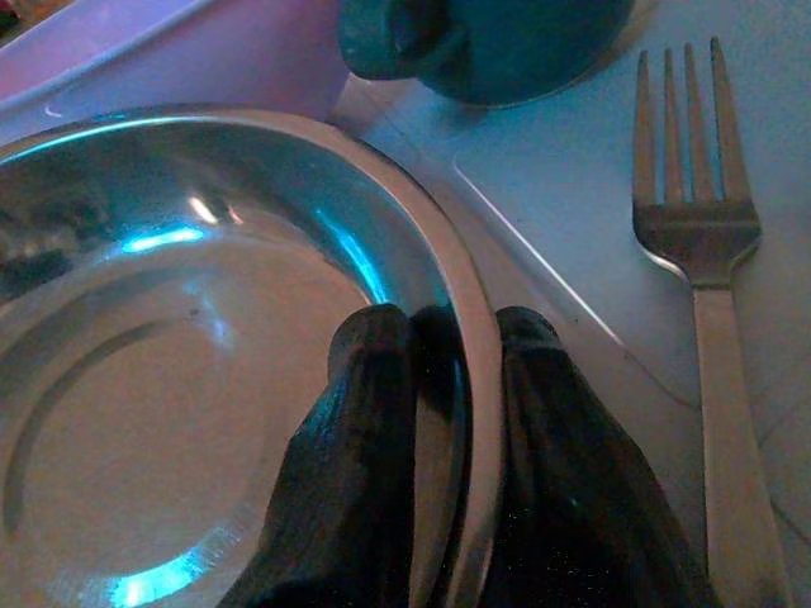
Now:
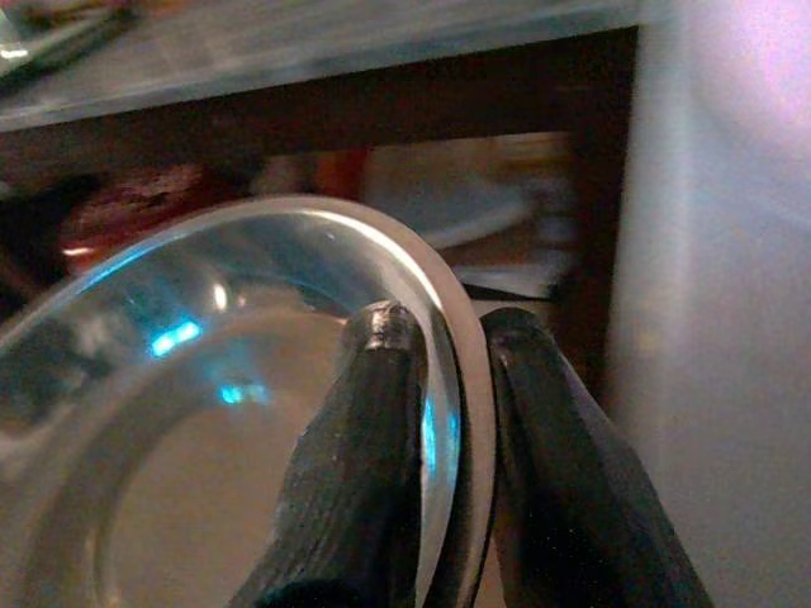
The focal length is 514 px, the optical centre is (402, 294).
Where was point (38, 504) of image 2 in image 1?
out of view
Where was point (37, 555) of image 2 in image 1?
out of view
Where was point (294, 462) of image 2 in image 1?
on the gripper
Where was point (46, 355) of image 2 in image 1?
out of view
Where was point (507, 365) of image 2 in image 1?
on the gripper
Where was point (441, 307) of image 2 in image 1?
moved
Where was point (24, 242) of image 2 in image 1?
out of view
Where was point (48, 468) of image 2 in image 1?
out of view
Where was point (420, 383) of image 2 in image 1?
on the gripper
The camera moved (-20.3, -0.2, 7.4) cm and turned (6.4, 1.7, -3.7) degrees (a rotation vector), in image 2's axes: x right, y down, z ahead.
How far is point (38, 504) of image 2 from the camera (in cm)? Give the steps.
Same point in image 1: out of view, so can't triangulate
Estimated depth ≈ 15.0 cm
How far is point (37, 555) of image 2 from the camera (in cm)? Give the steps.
Same point in image 1: out of view, so can't triangulate
Estimated depth ≈ 14.3 cm
